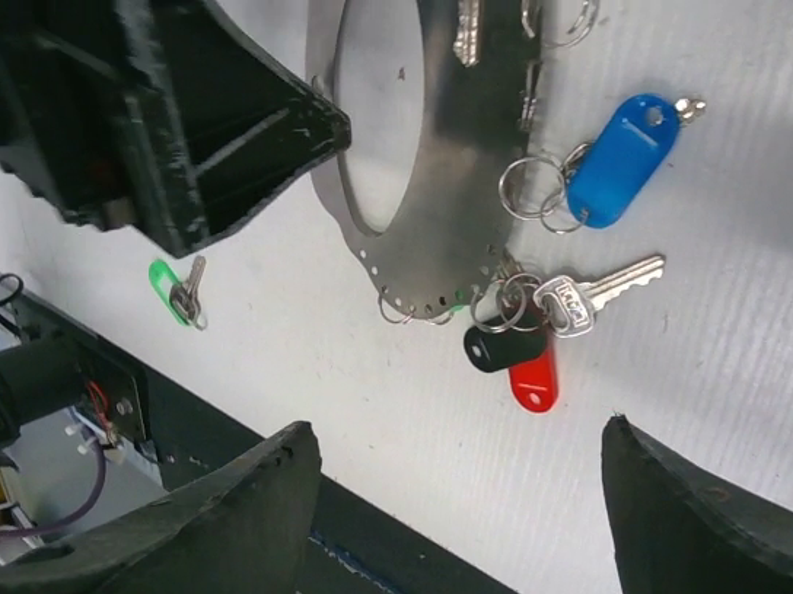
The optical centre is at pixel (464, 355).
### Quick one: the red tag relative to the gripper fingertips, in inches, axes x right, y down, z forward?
(1.2, -0.4, 4.4)

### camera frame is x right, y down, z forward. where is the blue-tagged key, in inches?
(2.2, -2.7, 7.8)

